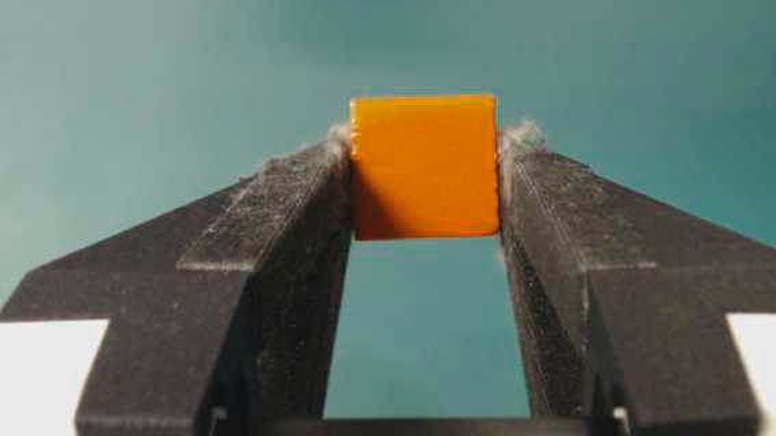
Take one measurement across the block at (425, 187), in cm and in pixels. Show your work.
True span ≈ 2.5 cm
Endpoints: (424, 96), (426, 239)
Span in pixels = √((426 - 424)² + (239 - 96)²) = 143 px
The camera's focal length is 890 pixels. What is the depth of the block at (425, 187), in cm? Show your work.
Distance from the camera = focal length · true span / span in pixels = 890 · 2.5 / 143 = 15.6 cm
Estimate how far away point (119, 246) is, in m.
0.101
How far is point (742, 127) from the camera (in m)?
0.351
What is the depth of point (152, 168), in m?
0.328
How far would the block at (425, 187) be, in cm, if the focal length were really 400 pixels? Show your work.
Distance from the camera = focal length · true span / span in pixels = 400 · 2.5 / 143 = 7.0 cm
